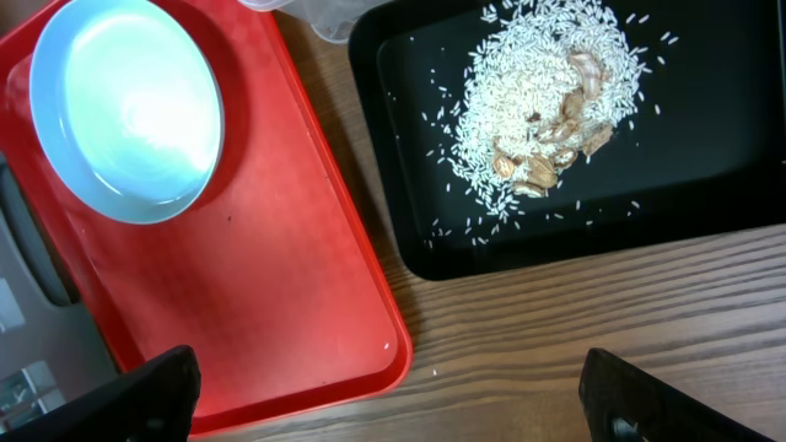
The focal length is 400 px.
Operator: is the pale blue bowl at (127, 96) more right than the gripper fingers
Robot: no
Operator: How far am I from the black tray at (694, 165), measured at the fingertips? Give it in mm. A rough figure will do. Just the number.
Robot: 273
Operator: What is the distance between the camera and the pale blue bowl? Give it in mm. A rough figure will do. Just the number.
Robot: 339
Operator: In the eye-in-hand camera, how far vertically is the pale blue bowl from the gripper's approach line? Give it in mm. A rough figure will do.
Robot: 27 up
